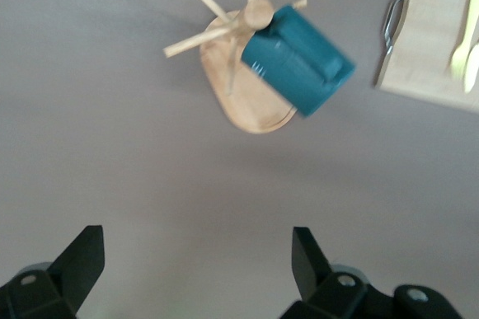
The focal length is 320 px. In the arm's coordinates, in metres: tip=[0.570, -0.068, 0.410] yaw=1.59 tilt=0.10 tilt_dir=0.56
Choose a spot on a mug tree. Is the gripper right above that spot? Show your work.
Mug tree: at (248, 100)
Spot straight below the gripper: (199, 119)
Gap right in the image ≈ 0.086 m
Gap up in the image ≈ 0.031 m
Image right, in the arm's axes = (cos(yaw), sin(yaw)) = (cos(1.59), sin(1.59)) = (-0.019, 1.000)
Image up, in the arm's axes = (-sin(yaw), cos(yaw)) = (-1.000, -0.019)
Move = gap right * image right + gap up * image up = 0.086 * (-0.019, 1.000) + 0.031 * (-1.000, -0.019) = (-0.033, 0.085) m
Target = tip + move = (0.570, -0.068) + (-0.033, 0.085) = (0.537, 0.017) m
Length of the move = sqrt((-0.033)^2 + 0.085^2) = 0.091 m
Lined up (within 0.02 m)? 0.091 >= 0.02, so no
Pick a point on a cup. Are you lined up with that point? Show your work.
Cup: at (298, 60)
Spot straight below the gripper: (199, 119)
Gap right in the image ≈ 0.096 m
Gap up in the image ≈ 0.095 m
Image right, in the arm's axes = (cos(yaw), sin(yaw)) = (cos(1.59), sin(1.59)) = (-0.019, 1.000)
Image up, in the arm's axes = (-sin(yaw), cos(yaw)) = (-1.000, -0.019)
Move = gap right * image right + gap up * image up = 0.096 * (-0.019, 1.000) + 0.095 * (-1.000, -0.019) = (-0.097, 0.094) m
Target = tip + move = (0.570, -0.068) + (-0.097, 0.094) = (0.473, 0.026) m
Length of the move = sqrt((-0.097)^2 + 0.094^2) = 0.135 m
Lined up (within 0.02 m)? 0.135 >= 0.02, so no
